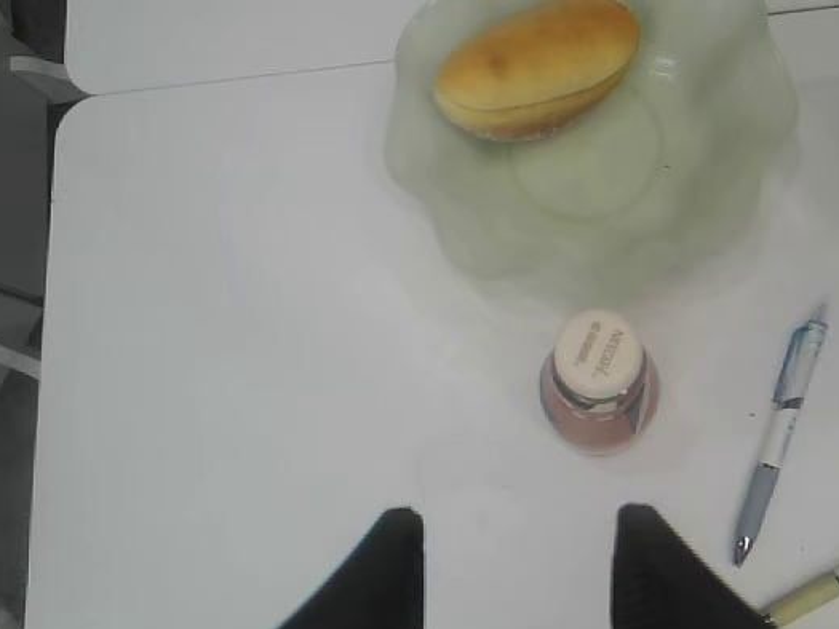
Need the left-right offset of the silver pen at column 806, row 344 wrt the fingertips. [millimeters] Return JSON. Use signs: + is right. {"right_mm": 159}
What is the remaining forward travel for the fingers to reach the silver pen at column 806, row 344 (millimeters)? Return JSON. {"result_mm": 299}
